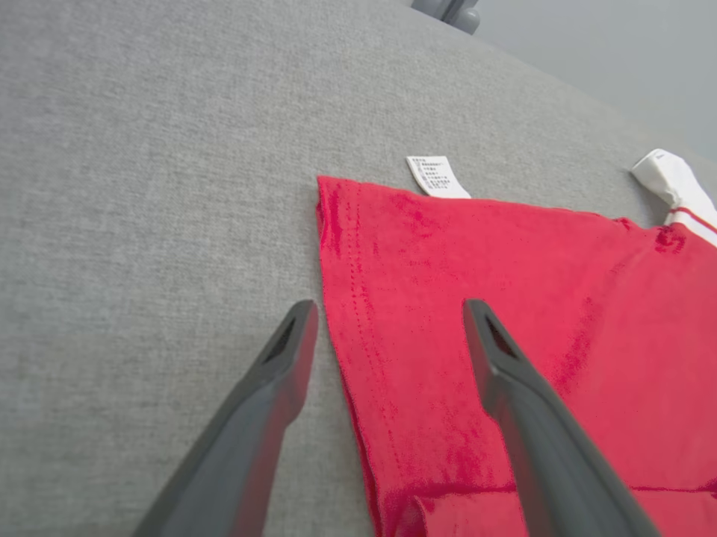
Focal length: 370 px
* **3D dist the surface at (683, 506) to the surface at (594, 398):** 6.9cm
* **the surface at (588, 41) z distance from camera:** 61.2cm
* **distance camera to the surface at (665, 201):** 26.8cm
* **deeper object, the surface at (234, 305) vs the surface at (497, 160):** the surface at (497, 160)
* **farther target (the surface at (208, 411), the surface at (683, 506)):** the surface at (683, 506)
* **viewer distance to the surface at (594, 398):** 16.8cm
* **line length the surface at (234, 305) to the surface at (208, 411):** 3.6cm
